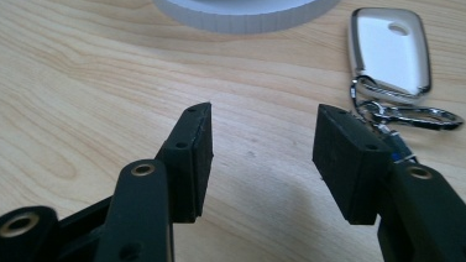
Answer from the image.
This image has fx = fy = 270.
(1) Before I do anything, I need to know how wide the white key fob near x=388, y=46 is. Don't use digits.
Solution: four centimetres
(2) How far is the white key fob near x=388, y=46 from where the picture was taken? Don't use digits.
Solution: sixteen centimetres
